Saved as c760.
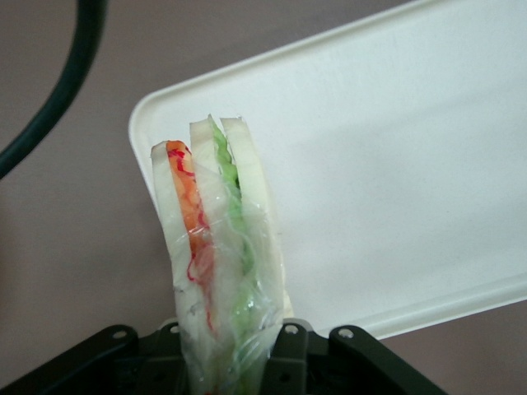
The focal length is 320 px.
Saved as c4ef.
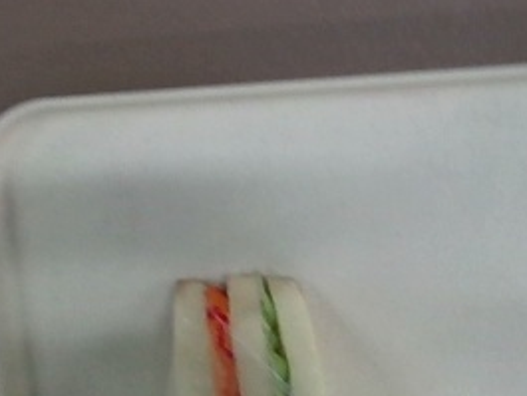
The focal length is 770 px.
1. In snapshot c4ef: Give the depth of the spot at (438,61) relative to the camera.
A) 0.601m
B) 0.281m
B) 0.281m
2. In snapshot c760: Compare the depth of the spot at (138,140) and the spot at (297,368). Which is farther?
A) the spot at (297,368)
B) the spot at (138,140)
B) the spot at (138,140)
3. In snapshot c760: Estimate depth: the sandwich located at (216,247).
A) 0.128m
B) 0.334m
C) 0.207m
A) 0.128m
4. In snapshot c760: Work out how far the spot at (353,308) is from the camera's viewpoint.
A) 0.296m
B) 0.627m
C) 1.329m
A) 0.296m
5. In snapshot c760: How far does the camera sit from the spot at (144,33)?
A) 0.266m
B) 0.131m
A) 0.266m
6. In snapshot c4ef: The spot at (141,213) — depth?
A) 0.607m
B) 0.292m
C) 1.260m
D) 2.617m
B) 0.292m
